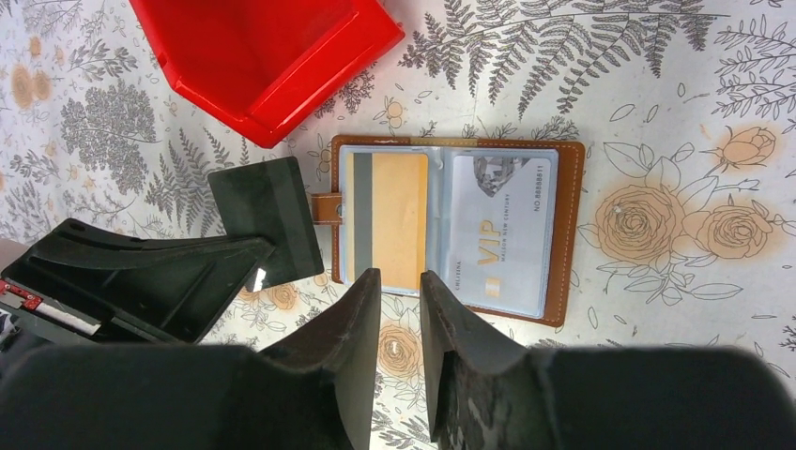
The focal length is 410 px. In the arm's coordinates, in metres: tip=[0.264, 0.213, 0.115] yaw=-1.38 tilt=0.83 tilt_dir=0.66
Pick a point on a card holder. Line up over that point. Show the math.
Card holder: at (329, 211)
Going straight down, the gripper lands at: (476, 237)
Error right in the image ≈ -0.099 m
Error up in the image ≈ 0.012 m
Image right, in the arm's axes = (cos(yaw), sin(yaw)) = (cos(-1.38), sin(-1.38)) = (0.190, -0.982)
Image up, in the arm's axes = (-sin(yaw), cos(yaw)) = (0.982, 0.190)
Move = error right * image right + error up * image up = -0.099 * (0.190, -0.982) + 0.012 * (0.982, 0.190) = (-0.007, 0.099) m
Goal = tip + move = (0.264, 0.213) + (-0.007, 0.099) = (0.257, 0.312) m
Distance to move = sqrt((-0.007)^2 + 0.099^2) = 0.099 m
Lined up before the move (within 0.02 m)? 0.099 >= 0.02, so no
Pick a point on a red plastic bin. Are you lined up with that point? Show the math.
Red plastic bin: at (258, 56)
Going straight down, the gripper lands at: (476, 237)
Error right in the image ≈ -0.162 m
Error up in the image ≈ 0.120 m
Image right, in the arm's axes = (cos(yaw), sin(yaw)) = (cos(-1.38), sin(-1.38)) = (0.190, -0.982)
Image up, in the arm's axes = (-sin(yaw), cos(yaw)) = (0.982, 0.190)
Move = error right * image right + error up * image up = -0.162 * (0.190, -0.982) + 0.120 * (0.982, 0.190) = (0.087, 0.182) m
Goal = tip + move = (0.264, 0.213) + (0.087, 0.182) = (0.351, 0.395) m
Distance to move = sqrt(0.087^2 + 0.182^2) = 0.202 m
Lined up (within 0.02 m)? 0.202 >= 0.02, so no
